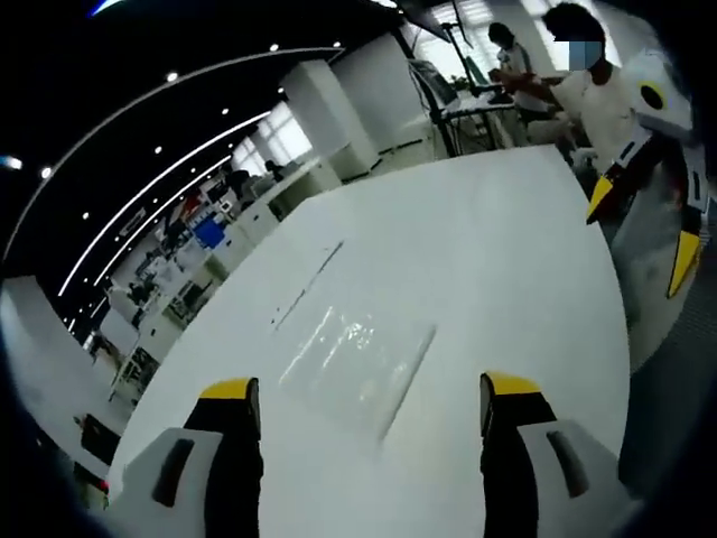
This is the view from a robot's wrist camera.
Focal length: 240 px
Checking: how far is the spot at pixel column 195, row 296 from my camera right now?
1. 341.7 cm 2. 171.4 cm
1
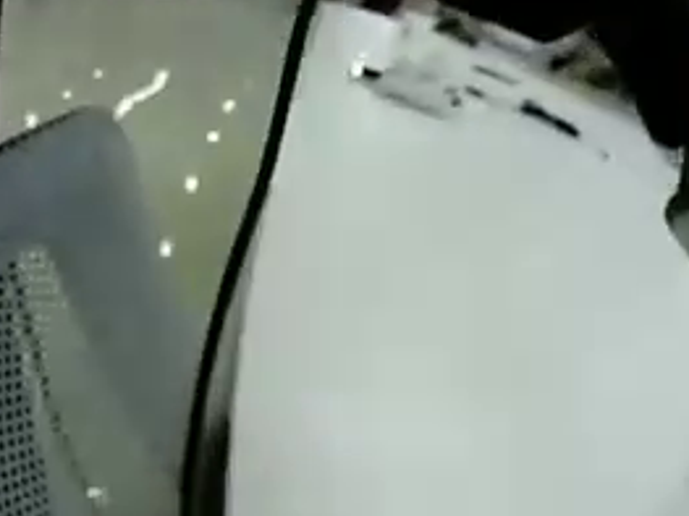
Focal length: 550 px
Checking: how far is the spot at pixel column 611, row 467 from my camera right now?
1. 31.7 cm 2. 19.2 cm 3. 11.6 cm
1
